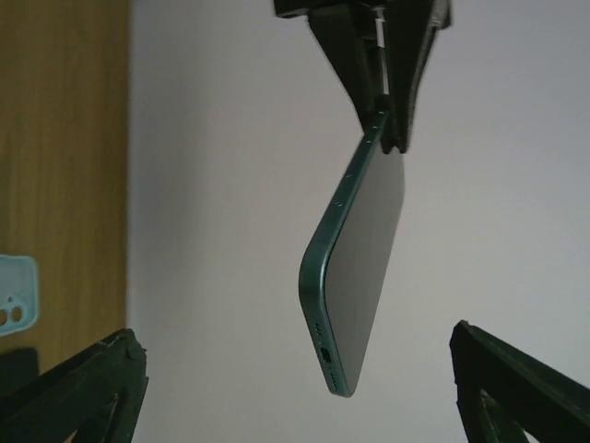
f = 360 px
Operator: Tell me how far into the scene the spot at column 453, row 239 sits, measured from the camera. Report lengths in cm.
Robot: 52.3 cm.
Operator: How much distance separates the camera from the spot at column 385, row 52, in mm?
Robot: 157 mm.
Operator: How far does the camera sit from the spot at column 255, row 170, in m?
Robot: 0.601 m.
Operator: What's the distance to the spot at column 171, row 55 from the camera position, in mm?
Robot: 651 mm.
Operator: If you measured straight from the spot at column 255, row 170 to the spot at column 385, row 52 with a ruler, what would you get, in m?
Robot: 0.457 m.
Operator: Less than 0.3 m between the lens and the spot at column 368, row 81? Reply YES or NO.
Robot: YES.
